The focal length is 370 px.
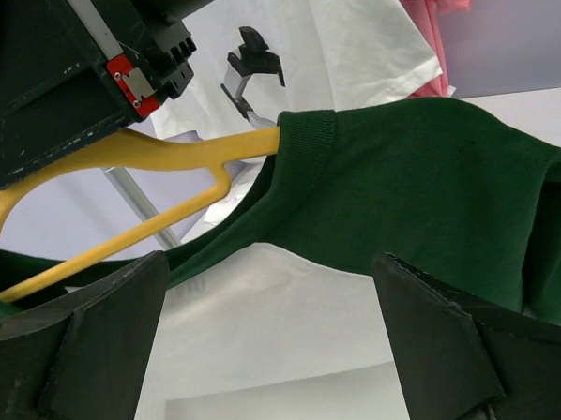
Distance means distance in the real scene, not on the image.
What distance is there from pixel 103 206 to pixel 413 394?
636mm

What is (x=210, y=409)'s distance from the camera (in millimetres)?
429

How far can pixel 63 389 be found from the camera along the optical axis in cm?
7.4

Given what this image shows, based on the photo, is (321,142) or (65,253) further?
(65,253)

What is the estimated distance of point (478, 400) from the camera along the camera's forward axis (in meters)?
0.075

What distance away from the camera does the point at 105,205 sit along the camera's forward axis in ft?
2.096

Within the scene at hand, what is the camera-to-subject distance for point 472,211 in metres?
0.198

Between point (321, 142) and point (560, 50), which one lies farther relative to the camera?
point (560, 50)

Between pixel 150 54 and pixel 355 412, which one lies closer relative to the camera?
pixel 150 54

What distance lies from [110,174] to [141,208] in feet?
0.180

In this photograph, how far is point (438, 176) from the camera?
186 mm

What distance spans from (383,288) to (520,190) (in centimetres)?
10.6

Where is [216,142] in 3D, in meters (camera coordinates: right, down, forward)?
(-0.029, -0.030, 0.165)

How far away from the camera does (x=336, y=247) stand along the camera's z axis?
0.198m

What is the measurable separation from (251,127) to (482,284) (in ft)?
1.699

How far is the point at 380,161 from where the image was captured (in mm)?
179

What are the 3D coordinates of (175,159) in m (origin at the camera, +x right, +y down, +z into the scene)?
(-0.046, -0.022, 0.161)

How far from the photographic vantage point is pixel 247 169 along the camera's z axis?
2.737ft

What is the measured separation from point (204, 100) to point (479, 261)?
0.538 m

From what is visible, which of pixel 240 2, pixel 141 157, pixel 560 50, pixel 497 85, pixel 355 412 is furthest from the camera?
pixel 497 85

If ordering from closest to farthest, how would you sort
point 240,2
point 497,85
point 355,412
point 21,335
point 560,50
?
point 21,335
point 355,412
point 240,2
point 560,50
point 497,85

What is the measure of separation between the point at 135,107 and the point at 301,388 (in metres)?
0.363

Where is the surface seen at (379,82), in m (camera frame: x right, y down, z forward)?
(0.111, -0.143, 0.413)
